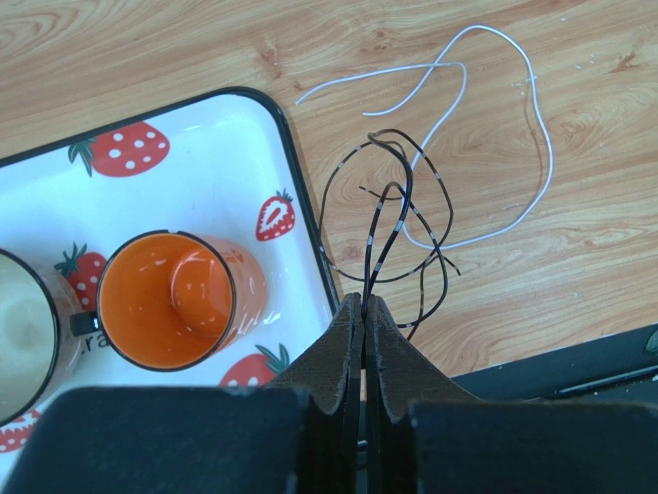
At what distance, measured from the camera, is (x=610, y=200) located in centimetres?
32.9

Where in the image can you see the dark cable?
(393, 193)

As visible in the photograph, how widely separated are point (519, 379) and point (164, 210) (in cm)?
31.5

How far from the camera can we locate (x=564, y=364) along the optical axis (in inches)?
13.26

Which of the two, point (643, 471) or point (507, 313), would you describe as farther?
point (507, 313)

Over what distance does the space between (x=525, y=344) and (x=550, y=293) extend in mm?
44

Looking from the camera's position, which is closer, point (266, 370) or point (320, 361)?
point (320, 361)

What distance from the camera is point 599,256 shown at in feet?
1.079

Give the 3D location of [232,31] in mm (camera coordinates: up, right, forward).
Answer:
(176, -78, 373)

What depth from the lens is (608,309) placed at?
0.327m

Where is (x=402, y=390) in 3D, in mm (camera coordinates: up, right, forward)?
(-24, 12, 72)

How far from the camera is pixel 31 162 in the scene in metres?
0.384

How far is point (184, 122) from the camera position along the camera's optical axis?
1.209ft

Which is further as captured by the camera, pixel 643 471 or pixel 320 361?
pixel 320 361

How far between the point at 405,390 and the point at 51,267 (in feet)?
1.167

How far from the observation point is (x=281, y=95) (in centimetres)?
36.6

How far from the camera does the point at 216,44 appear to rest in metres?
0.375

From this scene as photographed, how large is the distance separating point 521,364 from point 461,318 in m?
0.060
